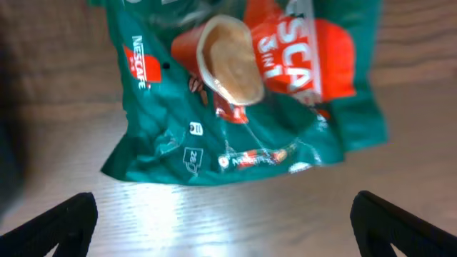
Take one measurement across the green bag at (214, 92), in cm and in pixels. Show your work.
Real size ≈ 21.7 cm
Endpoints: (123, 92), (370, 92)
Size in the image = 370 − 123 = 247 px
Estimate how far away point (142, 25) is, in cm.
15.5
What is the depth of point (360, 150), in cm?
25.5
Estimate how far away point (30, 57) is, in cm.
21.3
